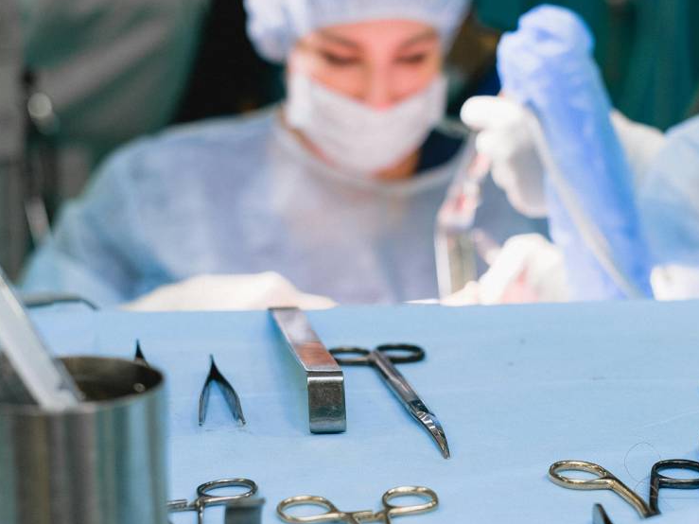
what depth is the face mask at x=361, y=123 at 1.98 meters.
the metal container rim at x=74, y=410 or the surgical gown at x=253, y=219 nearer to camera The metal container rim.
